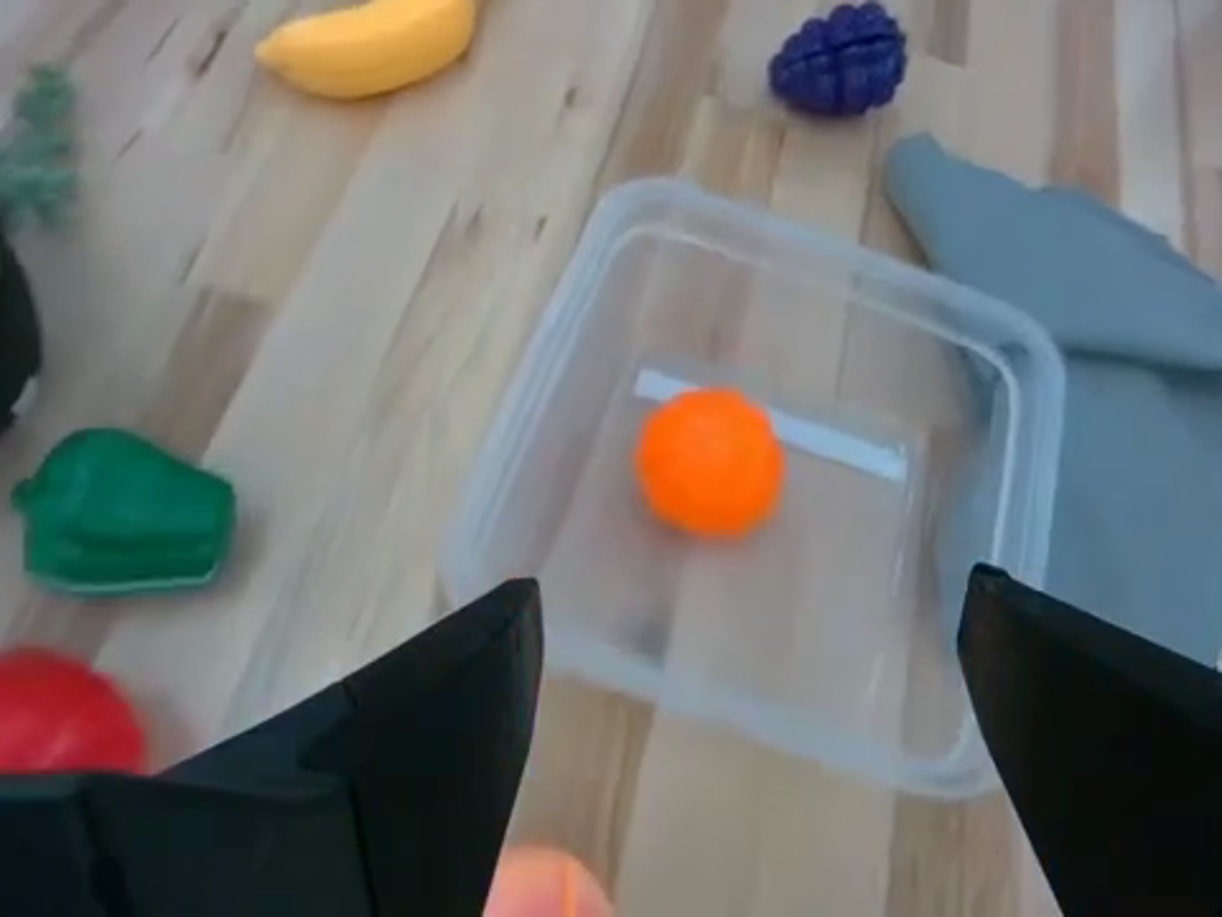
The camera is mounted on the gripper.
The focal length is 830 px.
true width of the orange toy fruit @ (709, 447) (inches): 2.0
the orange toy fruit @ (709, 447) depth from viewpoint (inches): 11.0
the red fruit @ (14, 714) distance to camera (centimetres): 20.4
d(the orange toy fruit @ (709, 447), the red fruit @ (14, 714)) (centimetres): 20.4
